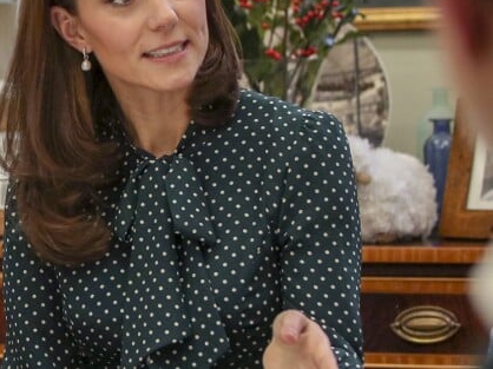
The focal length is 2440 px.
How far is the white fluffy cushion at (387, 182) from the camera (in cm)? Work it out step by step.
Edge pixels: (366, 139), (366, 242)
Real size ≈ 17.0 cm
Size in pixels = 242 - 139 = 103 px
Depth = focal length * real size / size in pixels = 2440 * 17.0 / 103 = 402.7 cm
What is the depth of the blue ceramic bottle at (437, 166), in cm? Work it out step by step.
Edge pixels: (451, 119), (438, 214)
Real size ≈ 16.8 cm
Size in pixels = sqrt((451 - 438)^2 + (214 - 119)^2) = 96 px
Depth = focal length * real size / size in pixels = 2440 * 16.8 / 96 = 427.0 cm
